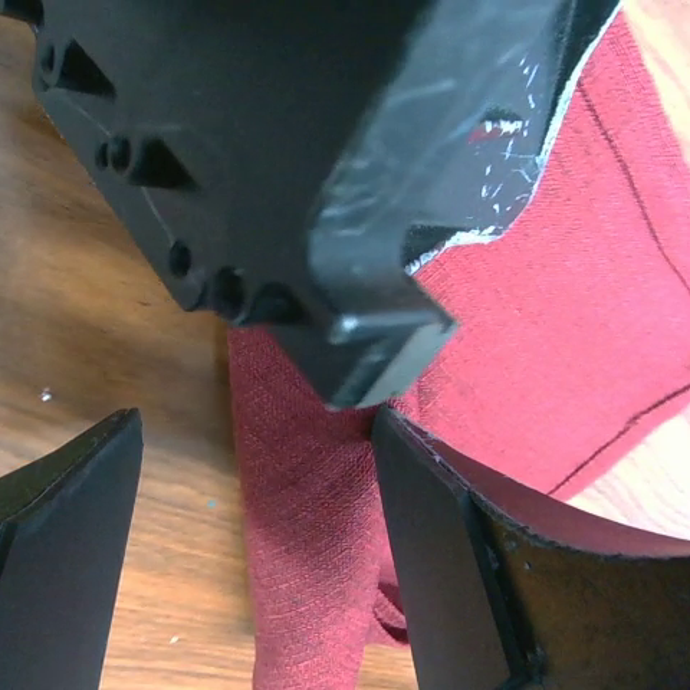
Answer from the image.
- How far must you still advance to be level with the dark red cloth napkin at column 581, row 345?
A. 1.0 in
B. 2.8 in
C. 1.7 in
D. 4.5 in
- C
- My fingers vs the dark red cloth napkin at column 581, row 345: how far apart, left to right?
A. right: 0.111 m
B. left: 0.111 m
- A
